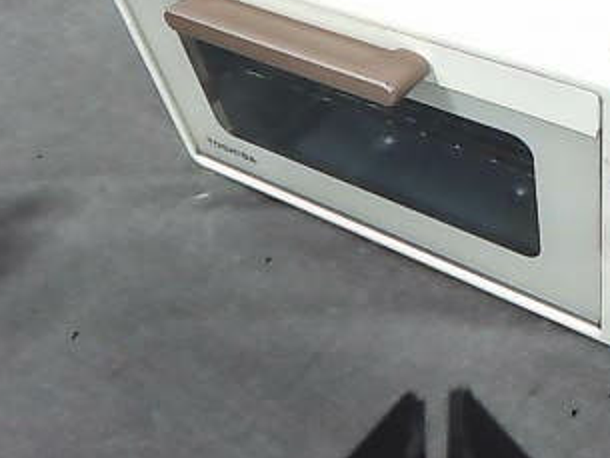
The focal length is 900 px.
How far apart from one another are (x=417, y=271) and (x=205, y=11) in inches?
8.08

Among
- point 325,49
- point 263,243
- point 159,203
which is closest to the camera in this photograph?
point 325,49

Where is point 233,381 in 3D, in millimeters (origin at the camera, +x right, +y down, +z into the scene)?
(-40, 87, 528)

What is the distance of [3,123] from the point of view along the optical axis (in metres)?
0.73

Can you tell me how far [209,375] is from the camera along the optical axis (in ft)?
1.75

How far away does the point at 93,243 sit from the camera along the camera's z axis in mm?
626

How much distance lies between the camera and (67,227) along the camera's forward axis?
0.64m

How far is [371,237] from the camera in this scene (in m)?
0.54

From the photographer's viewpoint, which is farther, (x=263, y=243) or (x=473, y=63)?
(x=263, y=243)

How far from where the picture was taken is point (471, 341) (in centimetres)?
50.6

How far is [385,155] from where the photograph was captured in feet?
1.56

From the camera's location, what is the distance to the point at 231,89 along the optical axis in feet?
1.75

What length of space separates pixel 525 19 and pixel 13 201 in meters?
0.43

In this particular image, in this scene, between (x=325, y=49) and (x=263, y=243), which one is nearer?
(x=325, y=49)

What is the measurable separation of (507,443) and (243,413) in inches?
16.61

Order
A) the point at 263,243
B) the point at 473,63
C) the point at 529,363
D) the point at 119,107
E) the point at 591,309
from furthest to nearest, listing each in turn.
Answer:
the point at 119,107, the point at 263,243, the point at 529,363, the point at 591,309, the point at 473,63

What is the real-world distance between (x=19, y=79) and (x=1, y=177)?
11.2cm

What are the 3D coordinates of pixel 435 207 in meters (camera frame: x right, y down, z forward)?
(0.069, -0.012, 0.477)

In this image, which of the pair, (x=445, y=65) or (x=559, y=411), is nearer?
(x=445, y=65)

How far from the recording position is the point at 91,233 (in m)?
0.63

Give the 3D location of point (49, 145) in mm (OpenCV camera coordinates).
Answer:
(-187, -63, 703)

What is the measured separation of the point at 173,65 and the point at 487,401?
0.875 feet

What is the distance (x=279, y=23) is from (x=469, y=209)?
133mm
